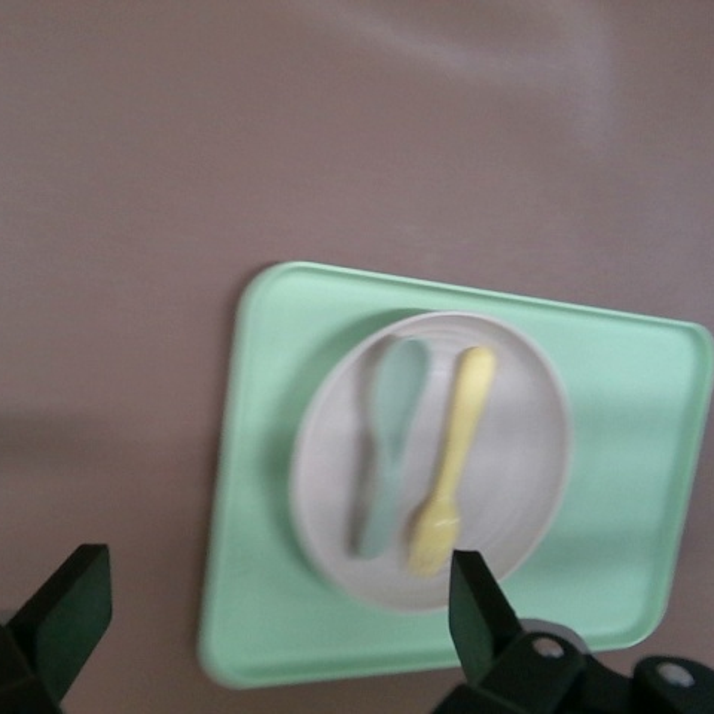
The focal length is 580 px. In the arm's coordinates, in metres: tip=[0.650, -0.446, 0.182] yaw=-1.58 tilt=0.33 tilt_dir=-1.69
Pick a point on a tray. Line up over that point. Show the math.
Tray: pixel (277, 625)
Where the gripper would land: (197, 435)
Offset right in the image ≈ 0.044 m
Offset up in the image ≈ -0.127 m
Image right, in the arm's axes = (cos(yaw), sin(yaw)) = (cos(-1.58), sin(-1.58)) = (-0.009, -1.000)
Image up, in the arm's axes = (-sin(yaw), cos(yaw)) = (1.000, -0.009)
Move = offset right × image right + offset up × image up = 0.044 × (-0.009, -1.000) + (-0.127) × (1.000, -0.009) = (-0.127, -0.043) m
Target = tip + move = (0.650, -0.446) + (-0.127, -0.043) = (0.523, -0.489) m
Distance to move = √((-0.127)² + (-0.043)²) = 0.134 m
Lined up before moving (within 0.02 m)? 0.134 ≥ 0.02, so no
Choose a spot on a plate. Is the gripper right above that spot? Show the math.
Plate: pixel (515, 469)
Where the gripper would land: (197, 435)
Offset right in the image ≈ 0.210 m
Offset up in the image ≈ -0.041 m
Image right, in the arm's axes = (cos(yaw), sin(yaw)) = (cos(-1.58), sin(-1.58)) = (-0.009, -1.000)
Image up, in the arm's axes = (-sin(yaw), cos(yaw)) = (1.000, -0.009)
Move = offset right × image right + offset up × image up = 0.210 × (-0.009, -1.000) + (-0.041) × (1.000, -0.009) = (-0.043, -0.210) m
Target = tip + move = (0.650, -0.446) + (-0.043, -0.210) = (0.607, -0.656) m
Distance to move = √((-0.043)² + (-0.210)²) = 0.214 m
Lined up (within 0.02 m)? 0.214 ≥ 0.02, so no
